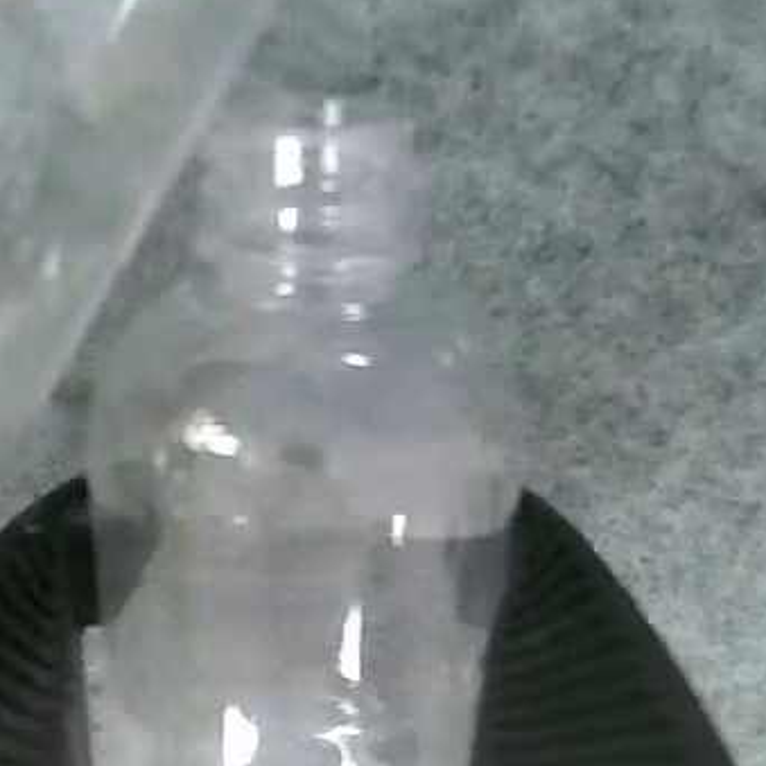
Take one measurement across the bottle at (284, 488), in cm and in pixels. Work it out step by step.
Physical span ≈ 4.8 cm
Edge pixels: (93, 488), (516, 488)
Span in pixels = 516 − 93 = 423 px
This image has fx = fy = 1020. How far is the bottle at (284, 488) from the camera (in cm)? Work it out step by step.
Depth = focal length × physical span ÷ span in pixels = 1020 × 4.8 ÷ 423 = 11.6 cm
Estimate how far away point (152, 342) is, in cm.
11.1
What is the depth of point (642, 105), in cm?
11.0
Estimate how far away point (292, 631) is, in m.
0.116
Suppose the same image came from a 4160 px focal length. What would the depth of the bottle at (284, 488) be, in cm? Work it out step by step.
Depth = focal length × physical span ÷ span in pixels = 4160 × 4.8 ÷ 423 = 47.2 cm
